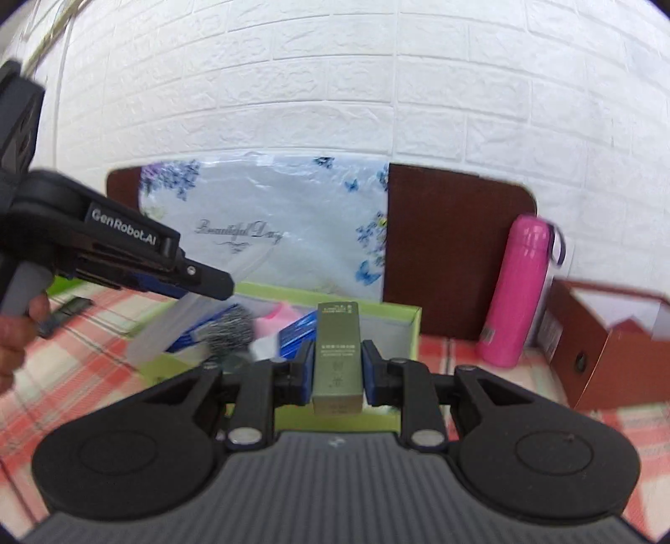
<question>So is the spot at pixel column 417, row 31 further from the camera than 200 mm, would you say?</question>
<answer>yes</answer>
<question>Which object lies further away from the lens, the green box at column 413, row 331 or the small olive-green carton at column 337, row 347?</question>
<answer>green box</answer>
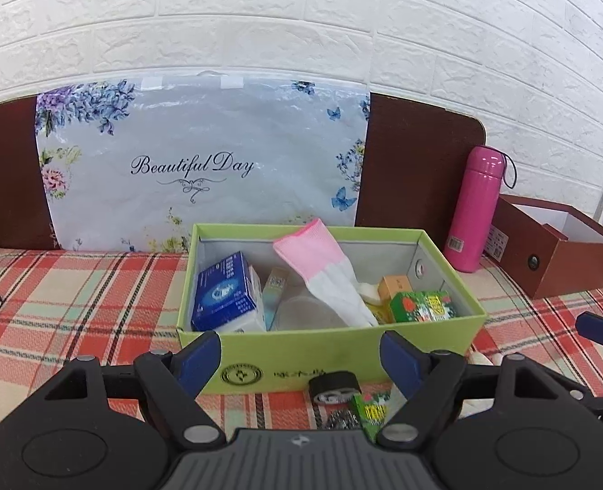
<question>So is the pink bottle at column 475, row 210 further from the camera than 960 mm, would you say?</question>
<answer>no</answer>
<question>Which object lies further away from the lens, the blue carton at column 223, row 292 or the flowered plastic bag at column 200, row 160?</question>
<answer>flowered plastic bag</answer>
